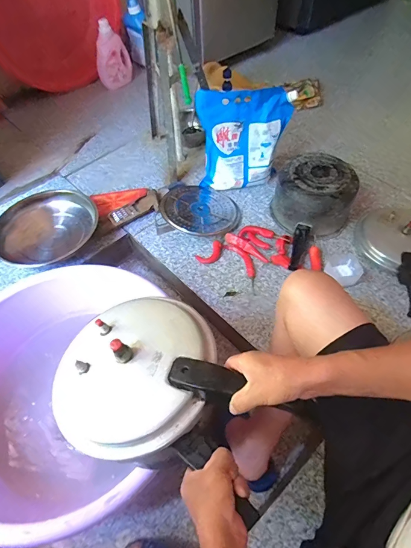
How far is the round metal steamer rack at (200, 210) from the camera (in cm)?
110.3
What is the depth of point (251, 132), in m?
1.00
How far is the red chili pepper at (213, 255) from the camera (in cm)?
102.4
